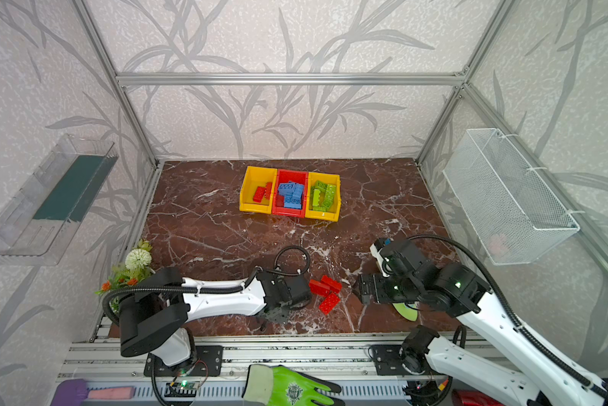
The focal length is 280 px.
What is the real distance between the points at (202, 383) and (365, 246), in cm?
63.6
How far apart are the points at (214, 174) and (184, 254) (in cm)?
37.4
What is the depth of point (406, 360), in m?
0.67
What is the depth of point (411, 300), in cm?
57.4
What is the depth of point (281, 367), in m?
0.74
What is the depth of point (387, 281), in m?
0.63
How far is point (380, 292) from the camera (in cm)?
62.6
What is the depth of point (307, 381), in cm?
70.9
